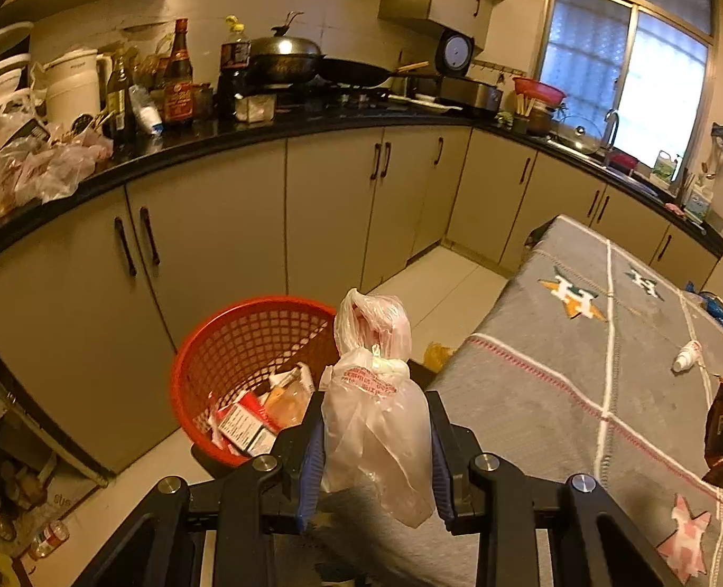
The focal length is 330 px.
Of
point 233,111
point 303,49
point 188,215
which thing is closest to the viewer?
point 188,215

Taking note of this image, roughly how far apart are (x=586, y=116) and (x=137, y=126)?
2273mm

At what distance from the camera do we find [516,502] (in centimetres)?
5.7

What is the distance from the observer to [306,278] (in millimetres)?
1043

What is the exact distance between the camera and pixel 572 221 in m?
0.578

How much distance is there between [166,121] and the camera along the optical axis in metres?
0.601

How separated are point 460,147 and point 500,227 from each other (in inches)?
18.86

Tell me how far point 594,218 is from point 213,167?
1.541 metres

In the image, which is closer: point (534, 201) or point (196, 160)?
point (196, 160)

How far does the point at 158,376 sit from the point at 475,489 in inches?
33.90

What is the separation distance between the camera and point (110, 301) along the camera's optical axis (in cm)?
51.7

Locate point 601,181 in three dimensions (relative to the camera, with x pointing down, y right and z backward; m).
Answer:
(-0.541, 1.090, -1.133)

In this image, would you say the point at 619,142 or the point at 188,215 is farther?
the point at 619,142

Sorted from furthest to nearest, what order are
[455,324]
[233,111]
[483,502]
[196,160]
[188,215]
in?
[455,324] > [233,111] > [188,215] > [196,160] > [483,502]

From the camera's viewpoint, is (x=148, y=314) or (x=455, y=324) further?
(x=455, y=324)

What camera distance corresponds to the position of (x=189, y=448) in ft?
2.639

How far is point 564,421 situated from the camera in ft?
0.663

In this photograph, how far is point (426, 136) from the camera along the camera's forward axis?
46.25 inches

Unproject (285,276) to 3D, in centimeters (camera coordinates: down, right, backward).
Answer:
(-5.2, -22.6, -95.0)

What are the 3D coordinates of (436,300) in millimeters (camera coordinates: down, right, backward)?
(29, 349, -1491)

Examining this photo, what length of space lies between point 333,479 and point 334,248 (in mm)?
1014

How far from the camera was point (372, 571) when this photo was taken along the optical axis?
0.468ft
